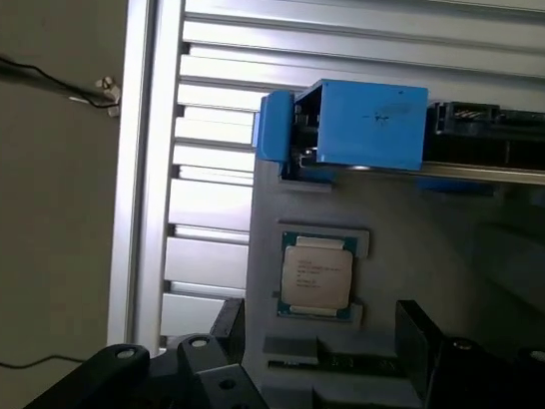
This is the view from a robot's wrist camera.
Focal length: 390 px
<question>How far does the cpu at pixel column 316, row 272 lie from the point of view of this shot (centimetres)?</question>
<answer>23.2 centimetres.</answer>
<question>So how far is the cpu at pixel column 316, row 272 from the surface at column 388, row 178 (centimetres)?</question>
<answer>7.2 centimetres.</answer>
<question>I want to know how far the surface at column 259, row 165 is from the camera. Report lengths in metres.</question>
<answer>0.241 metres.</answer>
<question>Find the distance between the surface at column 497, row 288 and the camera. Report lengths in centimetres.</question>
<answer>23.8 centimetres.</answer>
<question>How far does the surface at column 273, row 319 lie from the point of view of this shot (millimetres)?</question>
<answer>245 millimetres.</answer>
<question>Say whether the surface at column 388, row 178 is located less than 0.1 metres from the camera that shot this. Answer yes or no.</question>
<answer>No.</answer>
